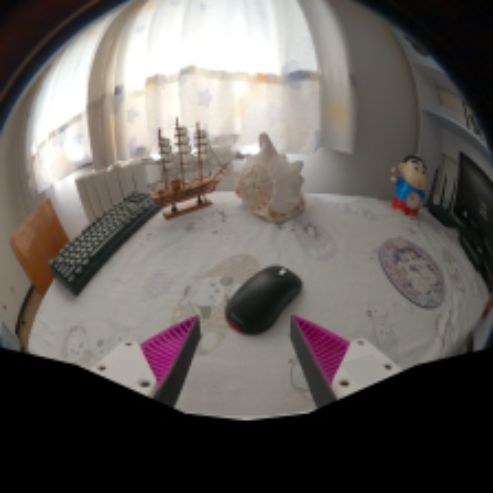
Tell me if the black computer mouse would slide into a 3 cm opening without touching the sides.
No.
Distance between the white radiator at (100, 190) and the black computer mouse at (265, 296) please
Roughly 92.9 cm.
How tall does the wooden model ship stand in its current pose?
Roughly 19.9 cm.
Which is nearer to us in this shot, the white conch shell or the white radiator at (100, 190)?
The white conch shell.
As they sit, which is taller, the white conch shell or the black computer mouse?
The white conch shell.
